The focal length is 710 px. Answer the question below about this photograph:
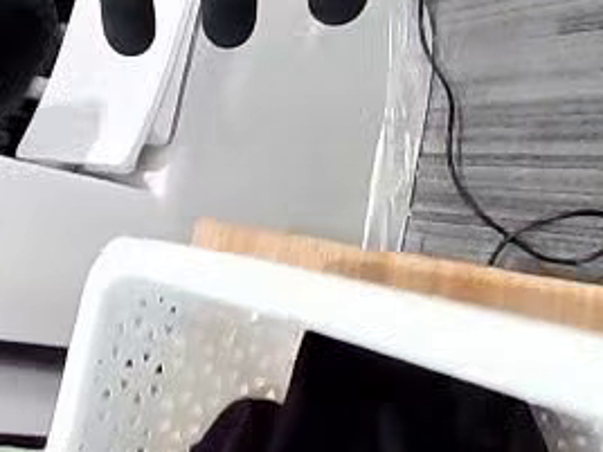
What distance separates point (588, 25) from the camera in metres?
1.192

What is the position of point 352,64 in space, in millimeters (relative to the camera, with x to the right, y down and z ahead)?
(84, -274, 1239)

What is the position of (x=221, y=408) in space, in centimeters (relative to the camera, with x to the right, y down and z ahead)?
(-4.2, 9.3, 38.1)

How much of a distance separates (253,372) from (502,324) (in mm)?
204

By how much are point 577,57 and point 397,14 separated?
291mm

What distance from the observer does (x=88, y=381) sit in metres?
0.330

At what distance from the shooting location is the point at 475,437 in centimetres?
34.3

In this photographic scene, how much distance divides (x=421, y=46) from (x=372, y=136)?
0.230 meters

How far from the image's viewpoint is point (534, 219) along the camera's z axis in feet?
3.899

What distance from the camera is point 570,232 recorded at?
115.0 cm

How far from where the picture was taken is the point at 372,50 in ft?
4.198

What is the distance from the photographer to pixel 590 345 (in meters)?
0.193

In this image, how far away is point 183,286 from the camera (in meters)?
0.307

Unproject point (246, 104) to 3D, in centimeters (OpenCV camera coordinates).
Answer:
(-7.8, -18.0, 106.2)

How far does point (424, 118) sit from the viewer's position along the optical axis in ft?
4.445

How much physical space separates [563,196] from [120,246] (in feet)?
3.106
